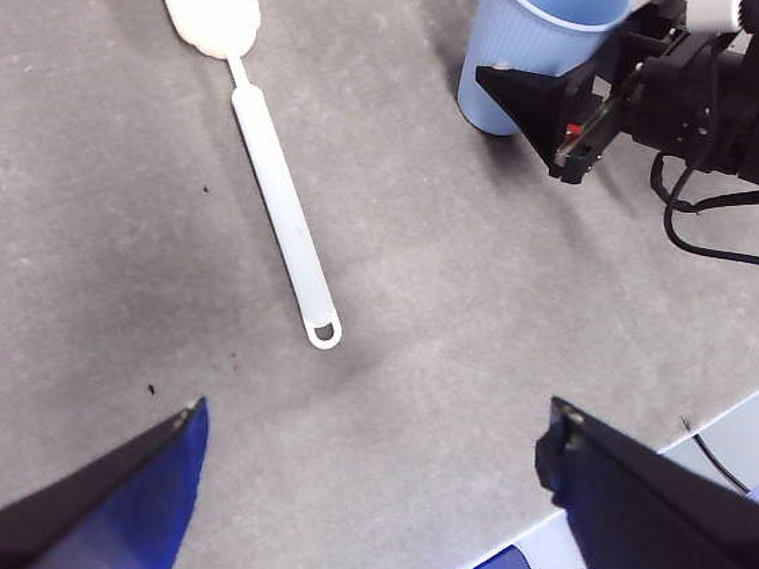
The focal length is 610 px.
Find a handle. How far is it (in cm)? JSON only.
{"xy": [320, 319], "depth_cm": 35.1}
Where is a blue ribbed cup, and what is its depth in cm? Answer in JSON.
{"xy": [544, 20], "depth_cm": 32.7}
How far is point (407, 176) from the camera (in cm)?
40.5
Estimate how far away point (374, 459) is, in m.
0.334
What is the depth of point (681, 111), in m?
0.310
